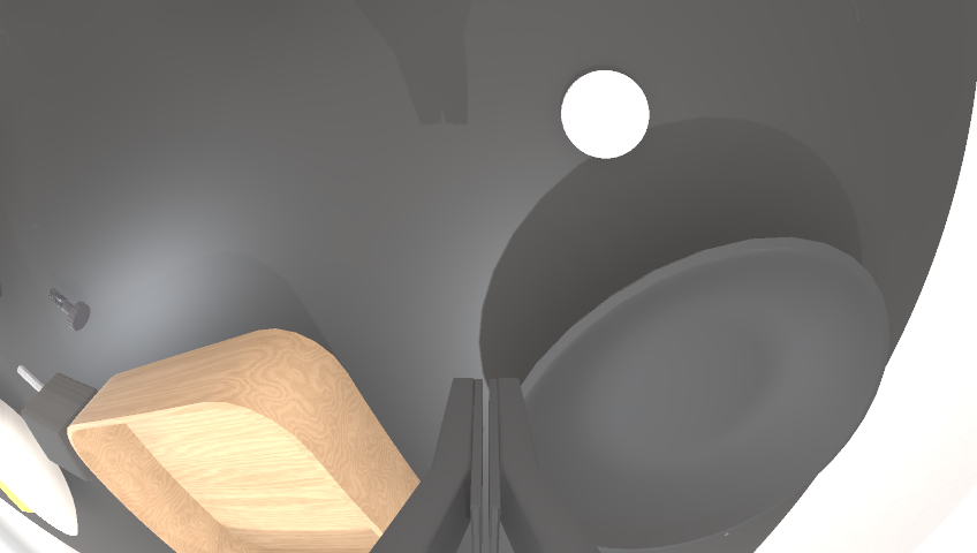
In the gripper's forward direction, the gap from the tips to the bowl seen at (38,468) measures 46 mm.
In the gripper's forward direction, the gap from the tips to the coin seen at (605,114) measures 57 mm.
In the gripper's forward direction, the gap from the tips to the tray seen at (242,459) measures 67 mm.
